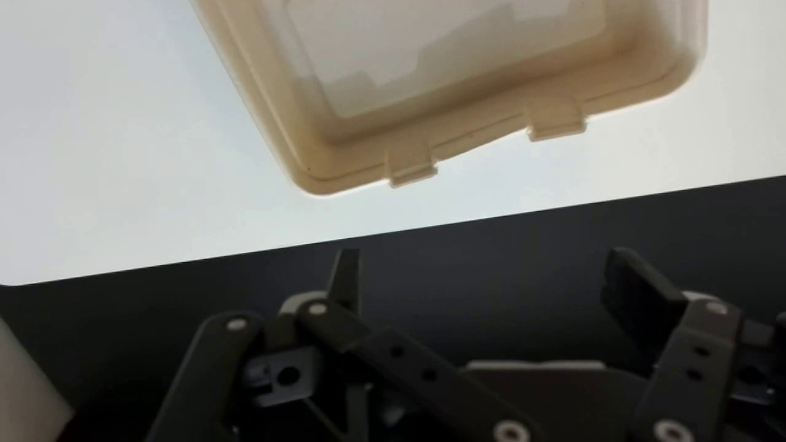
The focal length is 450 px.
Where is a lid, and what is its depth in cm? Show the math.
Pixel: (441, 48)
Opposite edges: (241, 97), (660, 97)
Apparent size = 660 − 241 = 419 px
Actual size ≈ 21.9 cm
Depth = focal length × actual size / apparent size = 450 × 21.9 / 419 = 23.5 cm
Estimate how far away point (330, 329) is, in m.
0.108
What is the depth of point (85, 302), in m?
0.470
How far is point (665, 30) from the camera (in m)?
0.234
